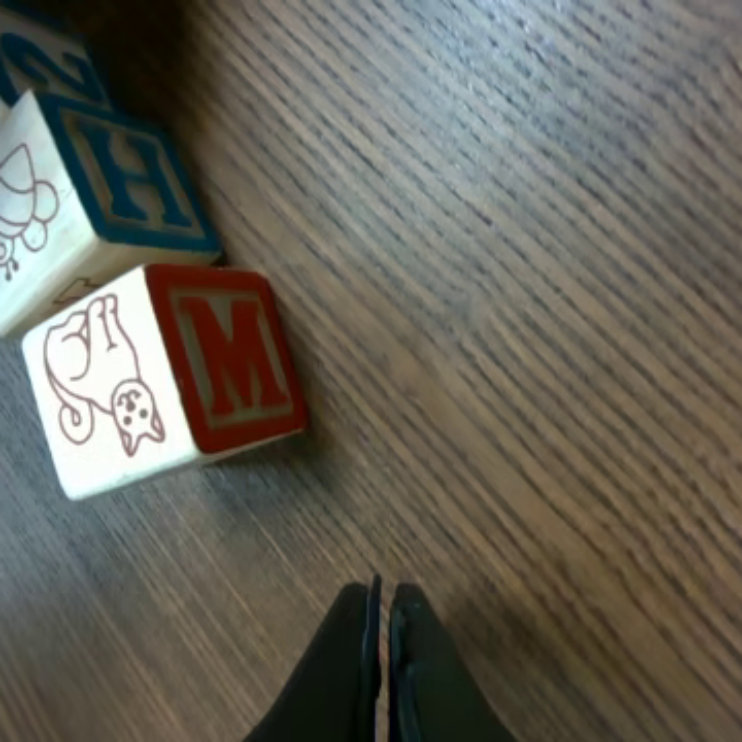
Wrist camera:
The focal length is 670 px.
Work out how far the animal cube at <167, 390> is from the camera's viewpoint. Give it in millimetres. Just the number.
95
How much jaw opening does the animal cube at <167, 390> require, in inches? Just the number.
1.1
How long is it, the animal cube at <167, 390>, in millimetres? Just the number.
41
